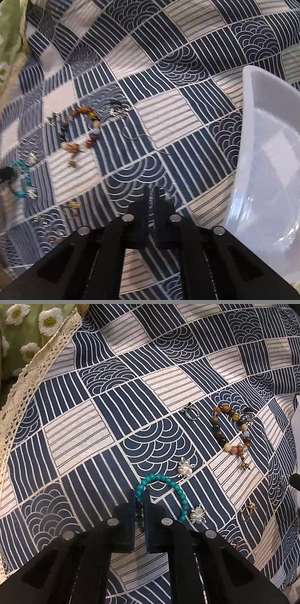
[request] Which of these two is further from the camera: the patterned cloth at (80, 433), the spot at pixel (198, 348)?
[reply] The more distant is the spot at pixel (198, 348).
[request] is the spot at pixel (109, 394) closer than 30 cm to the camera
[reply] yep
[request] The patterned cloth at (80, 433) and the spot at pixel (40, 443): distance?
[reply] approx 6 cm
